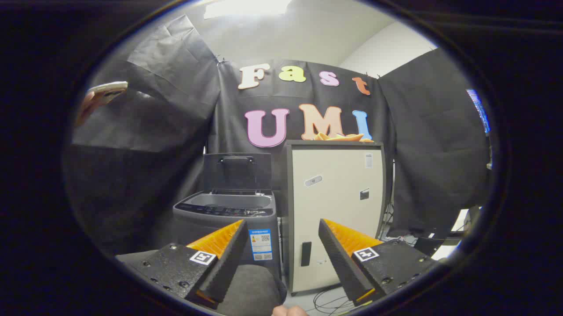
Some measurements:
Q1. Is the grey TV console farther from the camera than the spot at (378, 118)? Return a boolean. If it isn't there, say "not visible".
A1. not visible

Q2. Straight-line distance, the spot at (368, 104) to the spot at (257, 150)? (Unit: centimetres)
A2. 107.3

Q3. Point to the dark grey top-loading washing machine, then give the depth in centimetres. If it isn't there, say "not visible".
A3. (226, 219), 37.5 cm

